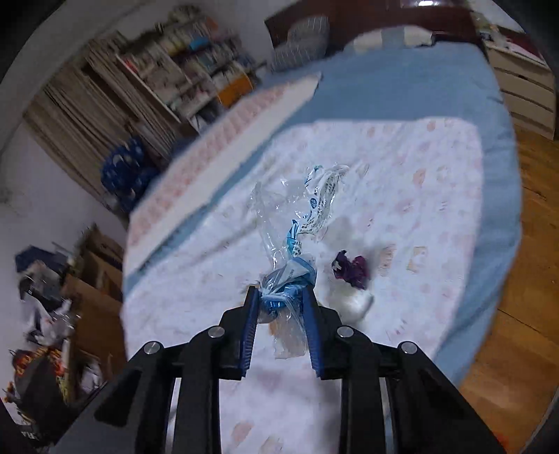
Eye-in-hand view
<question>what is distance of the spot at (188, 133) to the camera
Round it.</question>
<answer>1.84 m.</answer>
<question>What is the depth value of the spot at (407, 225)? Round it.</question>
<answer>0.23 m.</answer>
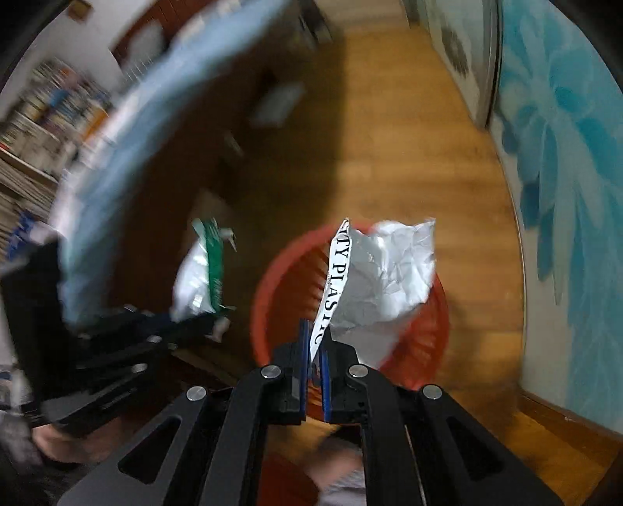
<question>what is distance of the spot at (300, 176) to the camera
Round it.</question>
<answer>0.69 m.</answer>
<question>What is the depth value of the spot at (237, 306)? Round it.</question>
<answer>0.65 m.</answer>
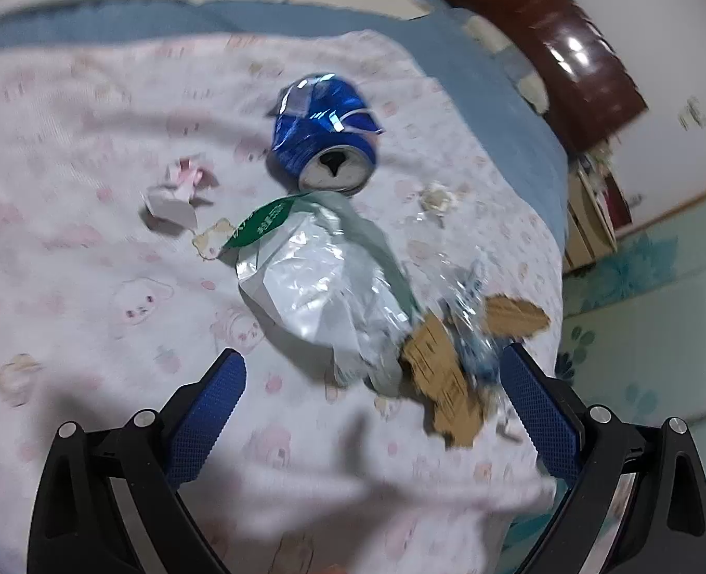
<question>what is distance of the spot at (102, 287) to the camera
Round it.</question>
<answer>0.12 m.</answer>
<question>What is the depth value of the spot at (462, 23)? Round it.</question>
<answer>0.98 m.</answer>
